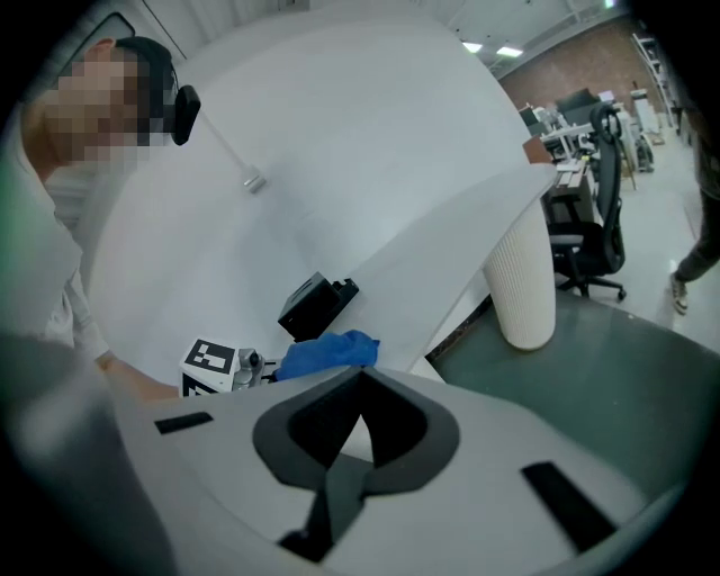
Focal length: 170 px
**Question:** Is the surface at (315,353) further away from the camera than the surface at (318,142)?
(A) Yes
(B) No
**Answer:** (B)

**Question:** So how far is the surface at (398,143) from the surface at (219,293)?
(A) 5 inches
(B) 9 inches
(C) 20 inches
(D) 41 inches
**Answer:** (D)

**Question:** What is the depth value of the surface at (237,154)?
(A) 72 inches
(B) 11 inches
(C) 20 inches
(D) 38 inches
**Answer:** (C)

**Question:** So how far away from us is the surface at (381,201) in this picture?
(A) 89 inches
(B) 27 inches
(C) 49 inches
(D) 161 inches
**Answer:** (B)

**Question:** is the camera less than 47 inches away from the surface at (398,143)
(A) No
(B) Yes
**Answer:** (B)

